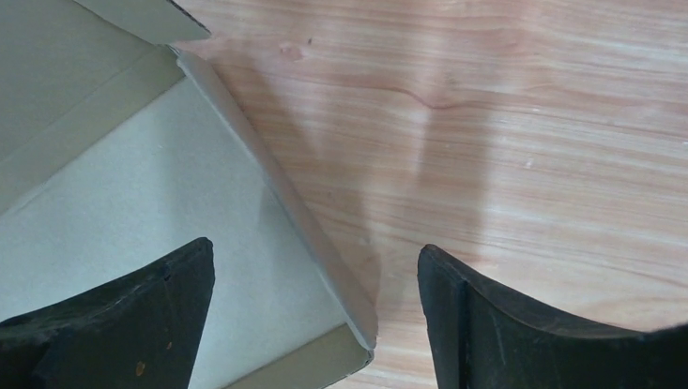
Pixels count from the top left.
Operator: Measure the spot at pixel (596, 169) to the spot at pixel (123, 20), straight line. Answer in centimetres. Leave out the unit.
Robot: 19.6
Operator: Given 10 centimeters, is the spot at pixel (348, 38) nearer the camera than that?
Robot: no
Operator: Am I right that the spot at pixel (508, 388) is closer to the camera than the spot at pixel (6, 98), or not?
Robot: yes
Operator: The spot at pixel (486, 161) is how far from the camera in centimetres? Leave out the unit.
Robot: 16.3
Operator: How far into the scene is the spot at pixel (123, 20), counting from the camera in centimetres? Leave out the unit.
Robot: 15.7
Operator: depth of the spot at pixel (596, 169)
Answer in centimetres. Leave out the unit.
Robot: 15.9
